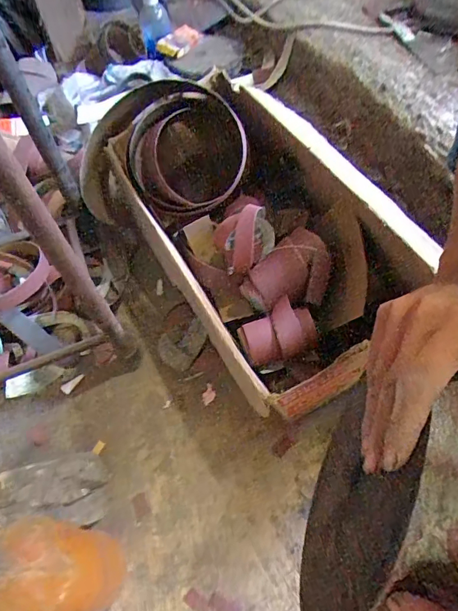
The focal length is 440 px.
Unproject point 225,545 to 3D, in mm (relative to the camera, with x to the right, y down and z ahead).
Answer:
(-4, 284, 516)

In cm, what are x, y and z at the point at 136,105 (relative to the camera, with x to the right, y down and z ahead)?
(-14.8, -32.0, 69.8)

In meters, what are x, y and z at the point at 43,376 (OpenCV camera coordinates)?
(-0.273, 0.105, 0.643)

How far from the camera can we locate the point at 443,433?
21.2cm

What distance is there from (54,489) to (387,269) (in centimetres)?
48.7

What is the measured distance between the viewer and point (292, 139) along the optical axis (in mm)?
633

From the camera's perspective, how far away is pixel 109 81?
946 millimetres

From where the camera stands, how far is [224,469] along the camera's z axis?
56.4 cm

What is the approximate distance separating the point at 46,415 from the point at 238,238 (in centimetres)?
36.7

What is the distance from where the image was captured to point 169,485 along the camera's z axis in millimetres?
561

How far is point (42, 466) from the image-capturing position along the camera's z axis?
53.0 cm

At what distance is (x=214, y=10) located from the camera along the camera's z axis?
1.324 metres

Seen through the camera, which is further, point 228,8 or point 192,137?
point 228,8

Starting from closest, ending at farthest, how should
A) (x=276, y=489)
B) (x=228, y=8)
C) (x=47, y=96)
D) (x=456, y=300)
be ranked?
(x=456, y=300) < (x=276, y=489) < (x=47, y=96) < (x=228, y=8)

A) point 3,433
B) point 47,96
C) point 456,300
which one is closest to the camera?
point 456,300

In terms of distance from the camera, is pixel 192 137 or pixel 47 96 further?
pixel 47 96

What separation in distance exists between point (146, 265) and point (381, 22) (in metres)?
0.890

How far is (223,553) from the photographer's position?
51.2 centimetres

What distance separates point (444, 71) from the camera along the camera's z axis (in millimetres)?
914

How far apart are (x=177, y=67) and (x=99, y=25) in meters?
0.215

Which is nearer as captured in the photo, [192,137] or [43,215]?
[43,215]

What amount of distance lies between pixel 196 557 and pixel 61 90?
34.46 inches

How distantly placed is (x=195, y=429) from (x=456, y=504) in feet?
1.413
